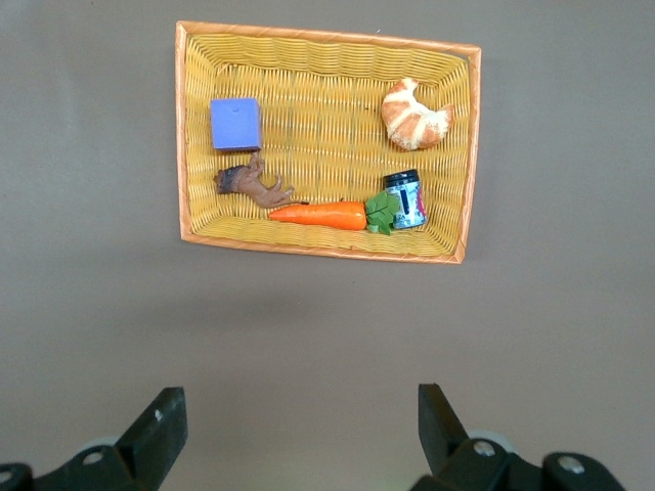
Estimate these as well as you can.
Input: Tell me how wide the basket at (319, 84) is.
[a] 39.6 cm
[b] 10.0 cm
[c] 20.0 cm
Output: [a]
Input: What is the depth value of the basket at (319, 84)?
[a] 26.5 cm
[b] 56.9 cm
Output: [b]
